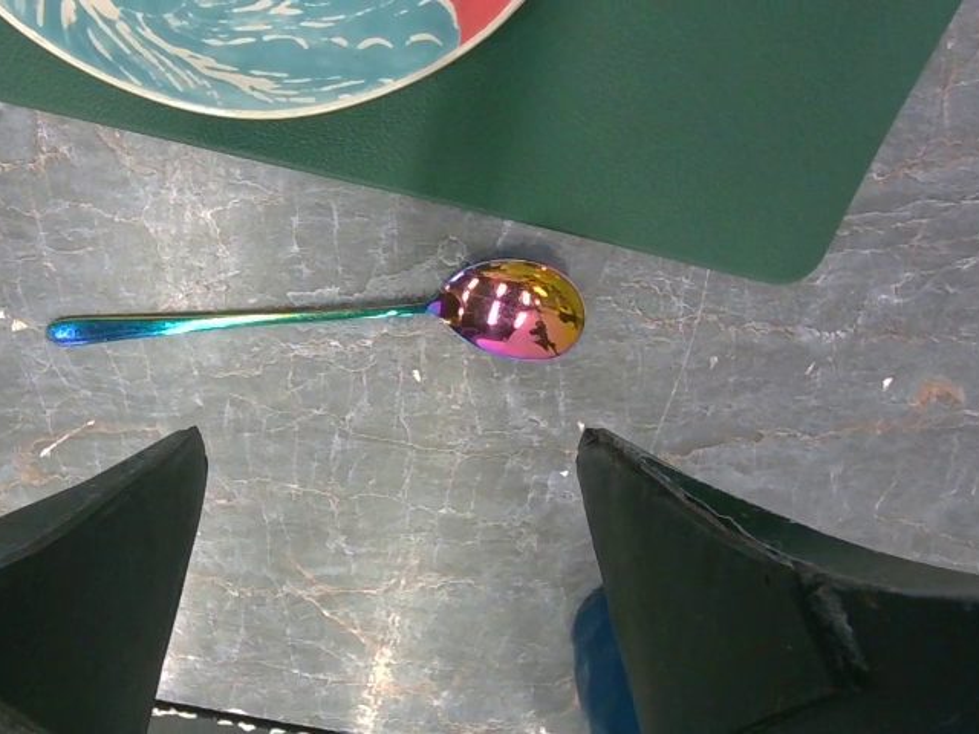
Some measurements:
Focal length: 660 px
- required lateral move for the rainbow-tinted spoon: right
- the rainbow-tinted spoon depth value: 23.1 centimeters
